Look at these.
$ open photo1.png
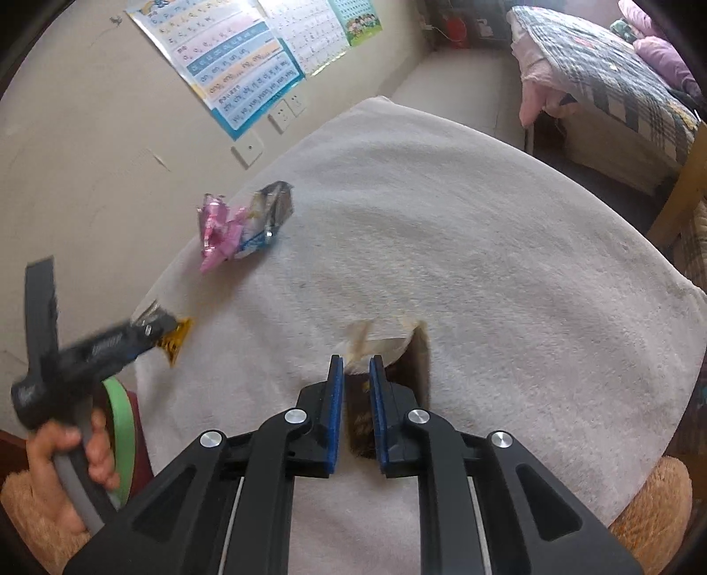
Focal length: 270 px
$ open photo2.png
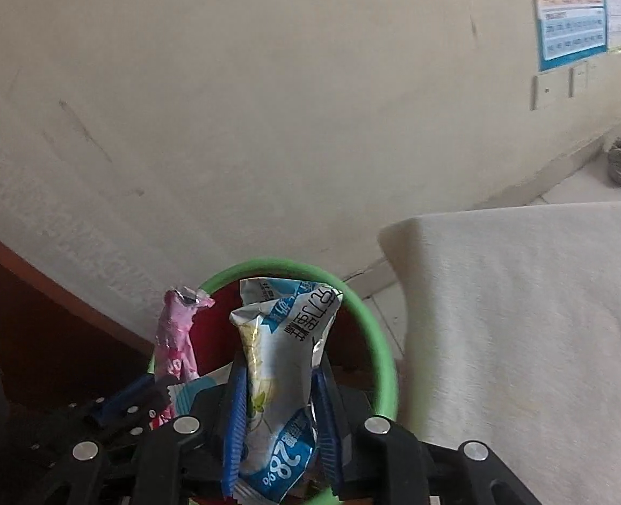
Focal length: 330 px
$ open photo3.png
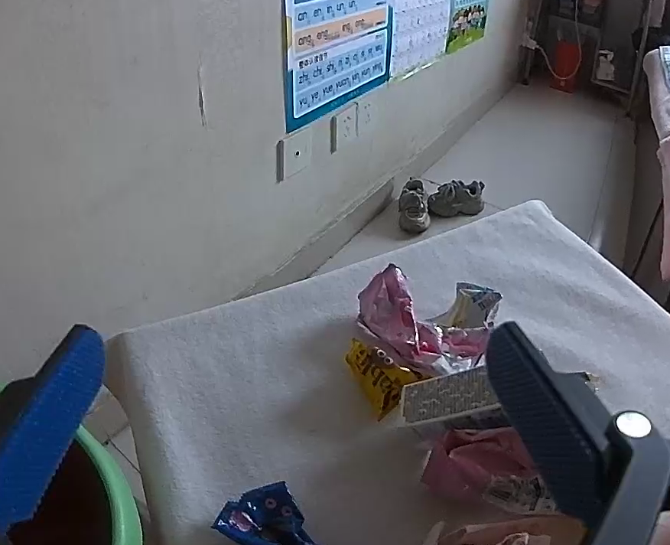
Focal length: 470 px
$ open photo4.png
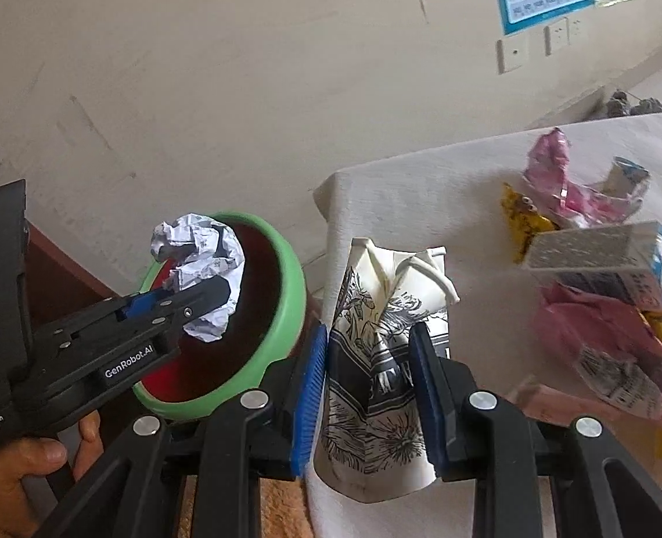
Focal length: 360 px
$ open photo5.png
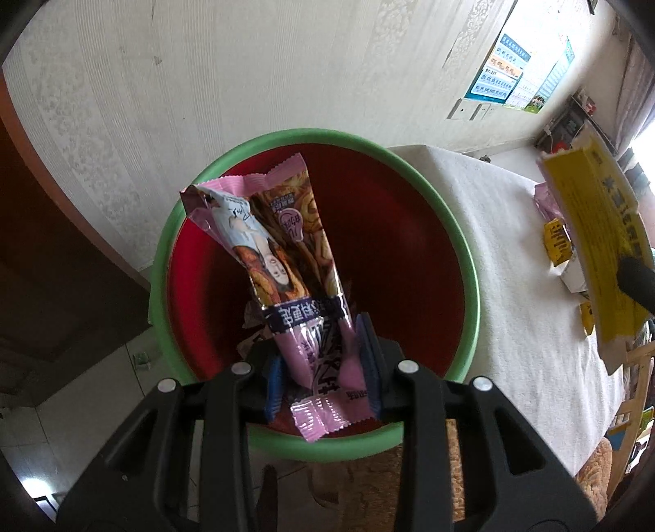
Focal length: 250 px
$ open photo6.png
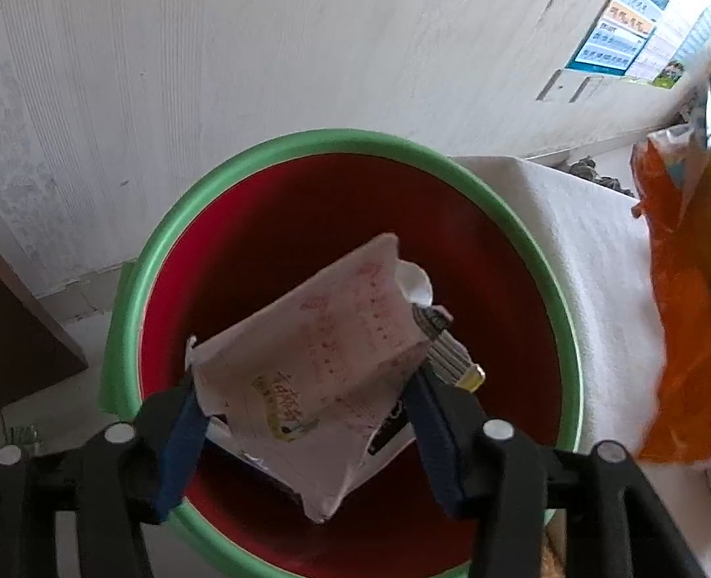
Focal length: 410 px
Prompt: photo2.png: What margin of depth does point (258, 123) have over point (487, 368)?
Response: 20.0 centimeters

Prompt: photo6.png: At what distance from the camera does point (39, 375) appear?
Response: 43.9 centimeters

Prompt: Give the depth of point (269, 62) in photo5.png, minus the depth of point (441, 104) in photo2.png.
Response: -21.5 centimeters

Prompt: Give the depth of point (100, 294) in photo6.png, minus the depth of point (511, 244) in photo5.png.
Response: 29.3 centimeters

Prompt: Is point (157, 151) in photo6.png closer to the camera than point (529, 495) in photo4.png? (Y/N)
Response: N

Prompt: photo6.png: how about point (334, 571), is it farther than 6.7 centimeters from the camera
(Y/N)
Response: Y

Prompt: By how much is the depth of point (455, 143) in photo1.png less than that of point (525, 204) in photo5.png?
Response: 4.1 centimeters

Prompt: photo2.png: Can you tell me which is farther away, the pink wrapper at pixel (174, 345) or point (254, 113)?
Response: Point (254, 113)

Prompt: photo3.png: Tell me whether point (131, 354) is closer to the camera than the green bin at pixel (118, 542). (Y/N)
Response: N

